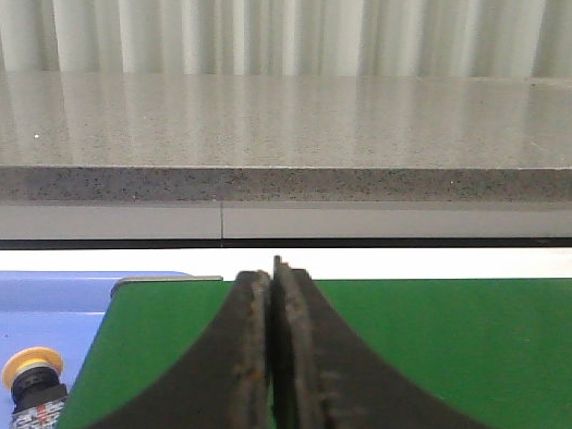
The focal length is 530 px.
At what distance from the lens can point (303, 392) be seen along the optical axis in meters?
0.074

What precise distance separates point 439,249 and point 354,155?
0.138 meters

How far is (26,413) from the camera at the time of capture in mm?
323

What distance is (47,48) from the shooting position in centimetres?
103.3

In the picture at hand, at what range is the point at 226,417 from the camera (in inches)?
2.45

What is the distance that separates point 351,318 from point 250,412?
0.984ft

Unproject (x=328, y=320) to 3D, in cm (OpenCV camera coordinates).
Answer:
(0.7, 1.8, 9.1)

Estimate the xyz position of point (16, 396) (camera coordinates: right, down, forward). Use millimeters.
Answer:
(-170, 115, 343)

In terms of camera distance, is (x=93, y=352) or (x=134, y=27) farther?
(x=134, y=27)

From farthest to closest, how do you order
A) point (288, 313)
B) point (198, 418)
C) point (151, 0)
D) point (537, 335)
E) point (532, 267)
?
point (151, 0)
point (532, 267)
point (537, 335)
point (288, 313)
point (198, 418)

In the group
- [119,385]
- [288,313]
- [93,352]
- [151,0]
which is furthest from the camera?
[151,0]

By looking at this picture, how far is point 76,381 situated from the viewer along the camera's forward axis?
0.301m

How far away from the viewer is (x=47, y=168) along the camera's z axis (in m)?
0.537

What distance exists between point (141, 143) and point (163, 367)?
37.0 centimetres

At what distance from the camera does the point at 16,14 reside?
989 millimetres

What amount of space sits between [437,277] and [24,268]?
16.30 inches

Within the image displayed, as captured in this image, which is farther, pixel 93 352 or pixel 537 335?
pixel 537 335

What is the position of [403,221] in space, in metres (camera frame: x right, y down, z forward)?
(0.129, 0.007, 0.594)

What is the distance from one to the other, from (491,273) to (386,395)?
51.9cm

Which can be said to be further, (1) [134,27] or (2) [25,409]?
(1) [134,27]

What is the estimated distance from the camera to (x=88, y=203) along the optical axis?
0.559m

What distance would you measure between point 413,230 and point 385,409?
552 millimetres

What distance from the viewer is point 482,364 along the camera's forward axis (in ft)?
1.051
